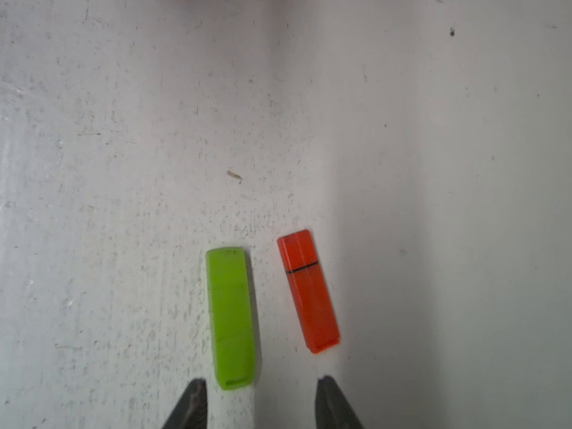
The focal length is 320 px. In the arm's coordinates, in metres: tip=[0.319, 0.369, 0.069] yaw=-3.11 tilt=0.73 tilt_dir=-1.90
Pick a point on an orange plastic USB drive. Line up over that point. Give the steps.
Orange plastic USB drive: pixel (307, 293)
Spot straight below the gripper: (230, 359)
Offset right in the image ≈ 0.038 m
Offset up in the image ≈ 0.026 m
Image right, in the arm's axes = (cos(yaw), sin(yaw)) = (cos(-3.11), sin(-3.11)) = (-1.000, -0.032)
Image up, in the arm's axes = (-sin(yaw), cos(yaw)) = (0.032, -1.000)
Move = offset right * image right + offset up * image up = 0.038 * (-1.000, -0.032) + 0.026 * (0.032, -1.000) = (-0.037, -0.027) m
Target = tip + move = (0.319, 0.369) + (-0.037, -0.027) = (0.282, 0.342) m
Length of the move = sqrt((-0.037)^2 + (-0.027)^2) = 0.046 m
Lined up already (within 0.02 m)? 0.046 >= 0.02, so no
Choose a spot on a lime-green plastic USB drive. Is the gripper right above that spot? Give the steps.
Lime-green plastic USB drive: pixel (232, 320)
Spot straight below the gripper: (230, 359)
Offset right in the image ≈ 0.000 m
Offset up in the image ≈ 0.015 m
Image right, in the arm's axes = (cos(yaw), sin(yaw)) = (cos(-3.11), sin(-3.11)) = (-1.000, -0.032)
Image up, in the arm's axes = (-sin(yaw), cos(yaw)) = (0.032, -1.000)
Move = offset right * image right + offset up * image up = 0.000 * (-1.000, -0.032) + 0.015 * (0.032, -1.000) = (0.000, -0.015) m
Target = tip + move = (0.319, 0.369) + (0.000, -0.015) = (0.319, 0.354) m
Length of the move = sqrt(0.000^2 + (-0.015)^2) = 0.015 m
Lined up (within 0.02 m)? 0.015 < 0.02, so yes
